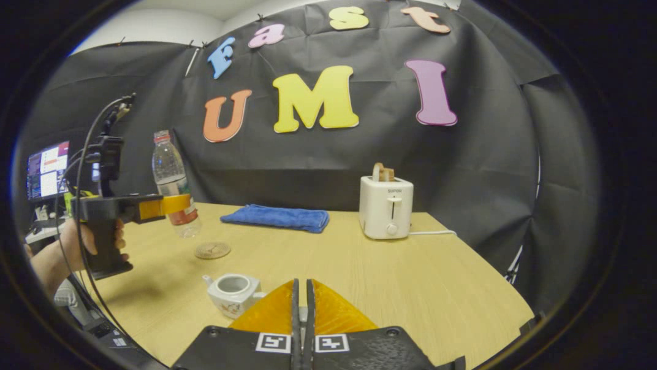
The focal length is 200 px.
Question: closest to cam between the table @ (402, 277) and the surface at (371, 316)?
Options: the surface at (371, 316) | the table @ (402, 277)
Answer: the surface at (371, 316)

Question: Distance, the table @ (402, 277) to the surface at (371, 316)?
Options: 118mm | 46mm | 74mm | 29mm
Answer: 118mm

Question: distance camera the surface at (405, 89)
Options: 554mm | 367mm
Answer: 554mm

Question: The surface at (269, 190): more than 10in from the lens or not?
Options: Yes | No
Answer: Yes

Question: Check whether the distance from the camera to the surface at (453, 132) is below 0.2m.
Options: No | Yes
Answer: No

